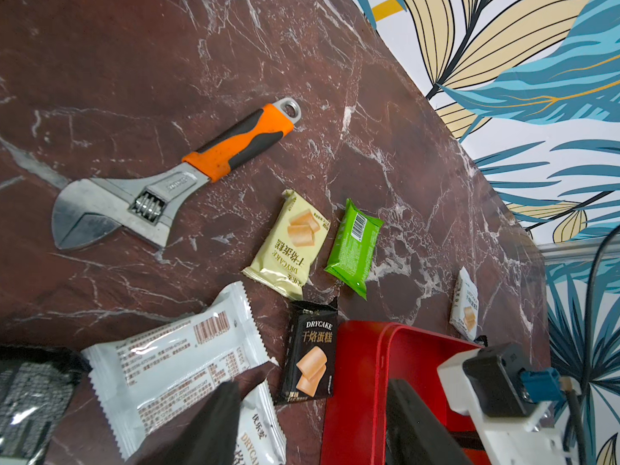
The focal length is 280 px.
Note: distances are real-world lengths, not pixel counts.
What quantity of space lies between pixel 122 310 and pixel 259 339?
86 mm

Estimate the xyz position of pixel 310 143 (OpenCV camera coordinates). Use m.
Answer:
(0.001, -0.082, 0.280)

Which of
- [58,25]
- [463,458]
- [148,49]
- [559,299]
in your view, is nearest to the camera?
[463,458]

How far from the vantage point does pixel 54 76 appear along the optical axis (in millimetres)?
165

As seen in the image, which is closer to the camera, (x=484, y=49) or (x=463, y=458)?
(x=463, y=458)

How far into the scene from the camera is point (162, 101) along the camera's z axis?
0.200 metres

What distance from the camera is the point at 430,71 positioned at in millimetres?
440

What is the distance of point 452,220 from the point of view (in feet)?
1.414

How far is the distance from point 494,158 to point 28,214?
0.646m

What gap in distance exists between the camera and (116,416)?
14.7 centimetres

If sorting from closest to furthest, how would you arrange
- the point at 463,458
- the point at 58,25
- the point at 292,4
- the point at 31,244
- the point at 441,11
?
the point at 463,458, the point at 31,244, the point at 58,25, the point at 292,4, the point at 441,11

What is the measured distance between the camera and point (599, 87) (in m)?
0.398

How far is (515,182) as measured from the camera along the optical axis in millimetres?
575

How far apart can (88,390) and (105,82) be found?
17.1 cm

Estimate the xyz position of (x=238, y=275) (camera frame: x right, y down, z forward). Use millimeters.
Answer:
(-53, 30, 213)

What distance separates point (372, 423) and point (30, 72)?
0.293 m

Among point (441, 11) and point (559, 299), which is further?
point (559, 299)

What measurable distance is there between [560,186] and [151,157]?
0.703 meters

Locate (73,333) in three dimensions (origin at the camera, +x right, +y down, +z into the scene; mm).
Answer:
(-126, 50, 152)

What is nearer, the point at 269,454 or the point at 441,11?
the point at 269,454

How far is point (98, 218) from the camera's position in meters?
0.156

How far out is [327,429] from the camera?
0.230 meters

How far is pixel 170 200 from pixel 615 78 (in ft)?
1.882
